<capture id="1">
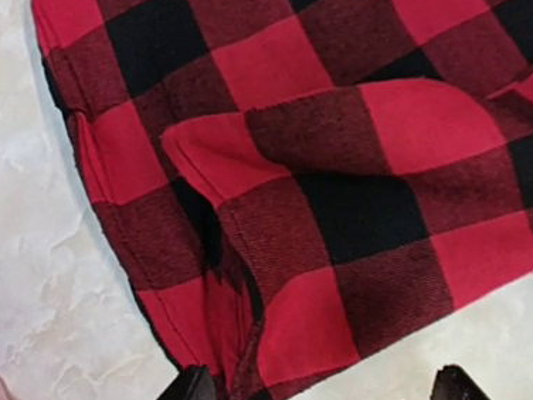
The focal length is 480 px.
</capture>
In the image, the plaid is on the right.
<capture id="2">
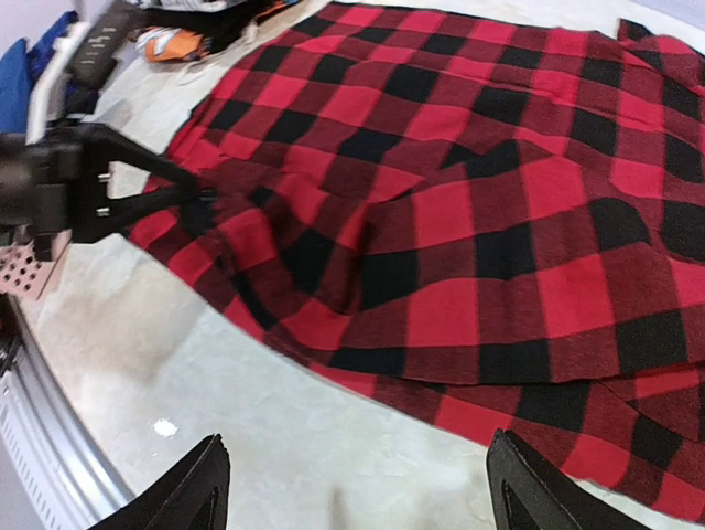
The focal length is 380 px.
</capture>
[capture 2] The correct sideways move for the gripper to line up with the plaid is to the right.
